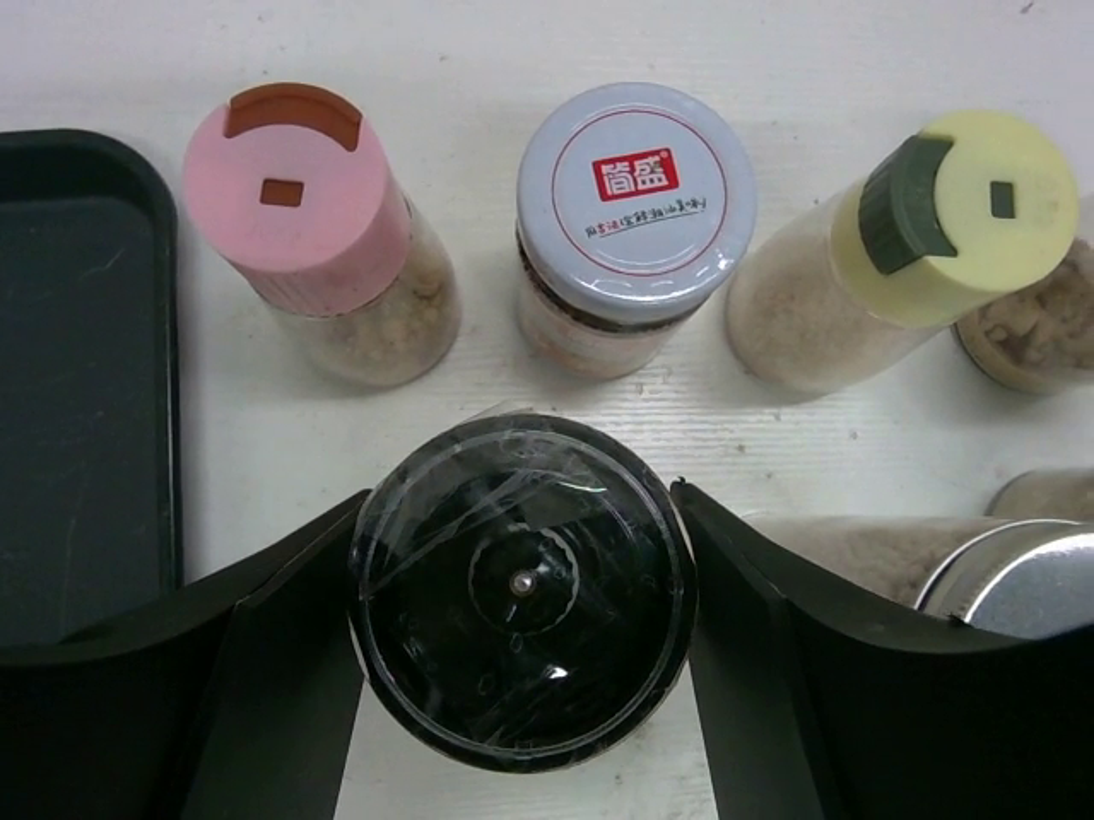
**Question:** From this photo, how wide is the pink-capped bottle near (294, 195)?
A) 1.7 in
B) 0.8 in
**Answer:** A

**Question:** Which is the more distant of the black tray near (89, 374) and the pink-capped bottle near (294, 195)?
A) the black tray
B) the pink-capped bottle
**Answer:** A

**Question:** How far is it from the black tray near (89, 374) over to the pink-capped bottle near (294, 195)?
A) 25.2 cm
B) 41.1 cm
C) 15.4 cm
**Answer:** C

